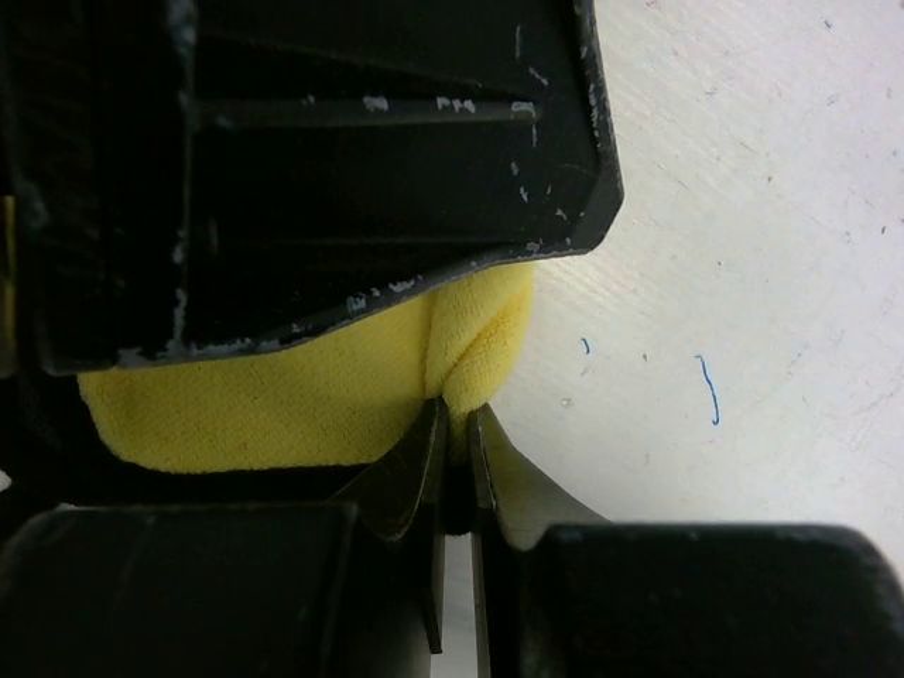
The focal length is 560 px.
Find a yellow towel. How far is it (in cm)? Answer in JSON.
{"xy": [336, 399], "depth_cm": 14.1}
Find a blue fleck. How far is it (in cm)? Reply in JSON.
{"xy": [716, 420], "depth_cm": 17.7}
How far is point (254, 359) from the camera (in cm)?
13.4
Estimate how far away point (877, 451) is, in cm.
19.0
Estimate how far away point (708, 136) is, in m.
0.163
